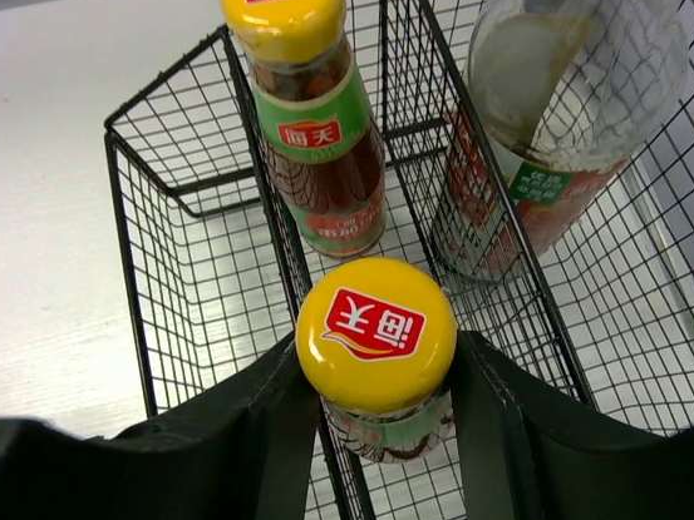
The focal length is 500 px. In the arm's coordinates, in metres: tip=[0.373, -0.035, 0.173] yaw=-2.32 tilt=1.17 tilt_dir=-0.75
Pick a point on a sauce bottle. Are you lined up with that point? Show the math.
Sauce bottle: at (374, 330)
Where the gripper would land, going straight down: (384, 340)
Error right in the picture ~ -0.002 m
Error up in the picture ~ -0.007 m (measured in the arm's xy plane; from this camera angle, the point appears above the landing spot)
Picture right, in the arm's axes = (cos(yaw), sin(yaw)) = (cos(-2.32), sin(-2.32)) = (-0.681, -0.732)
Picture up, in the arm's axes = (-sin(yaw), cos(yaw)) = (0.732, -0.681)
Move = error right * picture right + error up * picture up = -0.002 * (-0.681, -0.732) + (-0.007) * (0.732, -0.681) = (-0.004, 0.006) m
Target = tip + move = (0.373, -0.035) + (-0.004, 0.006) = (0.369, -0.029) m
Length of the move = sqrt((-0.004)**2 + 0.006**2) = 0.007 m
Lined up (within 0.02 m)? 0.007 < 0.02, so yes
